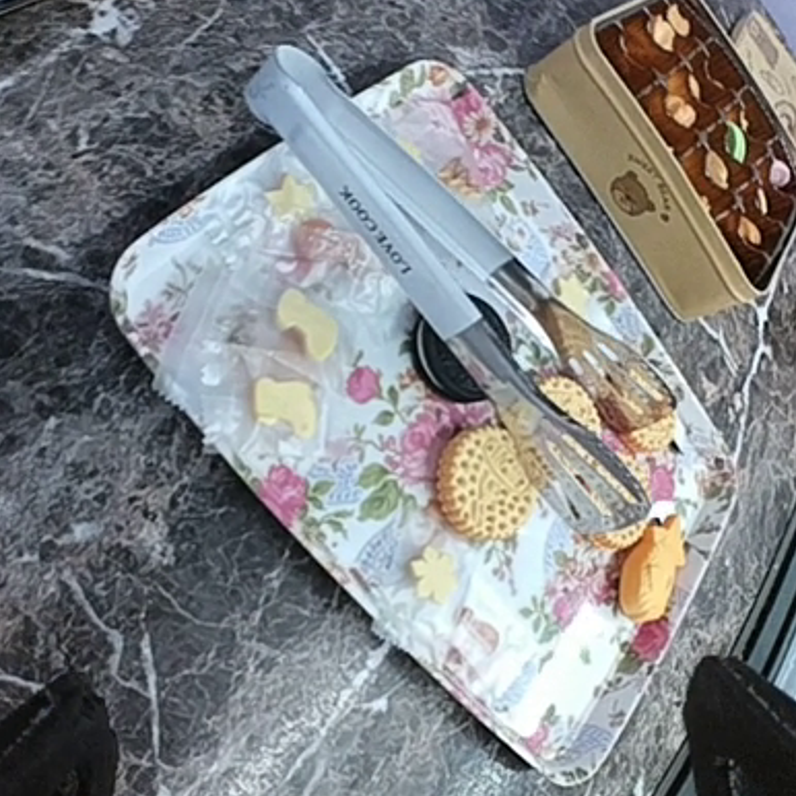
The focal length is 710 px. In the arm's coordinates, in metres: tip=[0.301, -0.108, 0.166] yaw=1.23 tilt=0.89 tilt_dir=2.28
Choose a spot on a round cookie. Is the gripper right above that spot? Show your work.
Round cookie: at (485, 483)
Where the gripper would land: (165, 625)
Error right in the image ≈ 0.125 m
Error up in the image ≈ 0.055 m
Image right, in the arm's axes = (cos(yaw), sin(yaw)) = (cos(1.23), sin(1.23)) = (0.334, 0.942)
Image up, in the arm's axes = (-sin(yaw), cos(yaw)) = (-0.942, 0.334)
Move = error right × image right + error up × image up = 0.125 × (0.334, 0.942) + 0.055 × (-0.942, 0.334) = (-0.010, 0.136) m
New position = tip + move = (0.301, -0.108) + (-0.010, 0.136) = (0.291, 0.028) m
Length of the move = √((-0.010)² + 0.136²) = 0.136 m
Lined up (within 0.02 m)? 0.136 ≥ 0.02, so no
